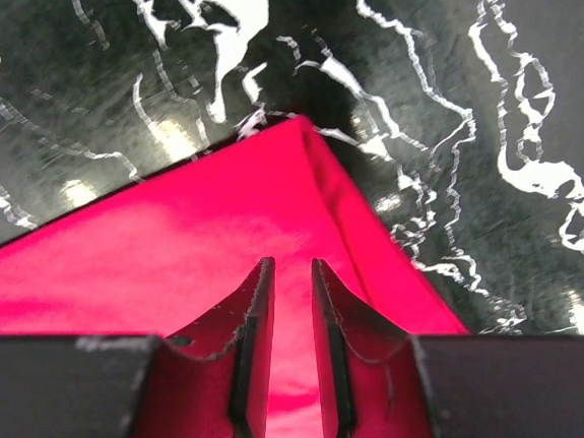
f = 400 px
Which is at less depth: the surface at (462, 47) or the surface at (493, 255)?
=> The surface at (462, 47).
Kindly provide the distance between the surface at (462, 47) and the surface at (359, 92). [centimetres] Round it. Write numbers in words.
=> Four centimetres.
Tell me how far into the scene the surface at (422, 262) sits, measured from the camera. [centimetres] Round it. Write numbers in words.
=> Eighteen centimetres.
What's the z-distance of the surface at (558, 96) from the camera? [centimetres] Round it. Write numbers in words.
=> Fourteen centimetres.
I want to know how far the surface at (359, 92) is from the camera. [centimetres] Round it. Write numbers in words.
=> Fifteen centimetres.
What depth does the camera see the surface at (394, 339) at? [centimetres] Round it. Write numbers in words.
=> Eight centimetres.
